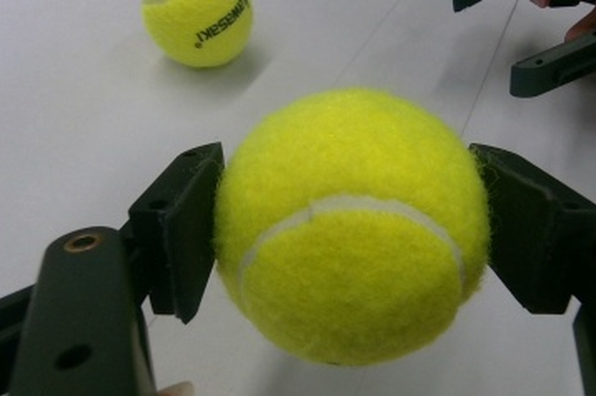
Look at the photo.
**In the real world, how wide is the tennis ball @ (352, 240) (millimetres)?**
67

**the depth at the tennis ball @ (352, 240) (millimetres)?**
72

